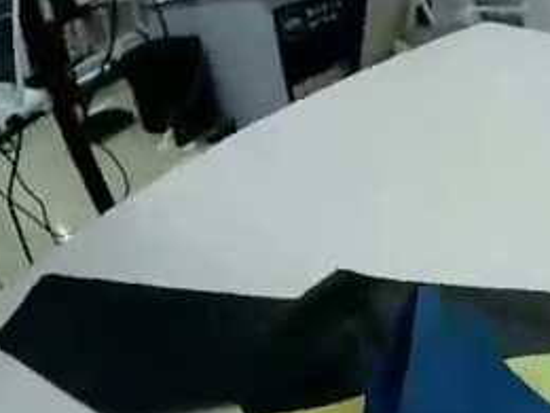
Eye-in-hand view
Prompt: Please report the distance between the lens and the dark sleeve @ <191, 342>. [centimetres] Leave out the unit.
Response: 27.1

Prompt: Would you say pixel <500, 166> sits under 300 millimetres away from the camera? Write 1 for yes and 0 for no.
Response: 0

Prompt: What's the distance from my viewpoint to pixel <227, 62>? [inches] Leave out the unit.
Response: 86.1

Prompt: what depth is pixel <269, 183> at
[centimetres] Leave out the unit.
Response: 41.3

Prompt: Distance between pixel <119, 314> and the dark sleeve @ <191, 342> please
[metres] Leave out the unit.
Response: 0.071

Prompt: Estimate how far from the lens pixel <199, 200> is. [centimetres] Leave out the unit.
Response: 41.3

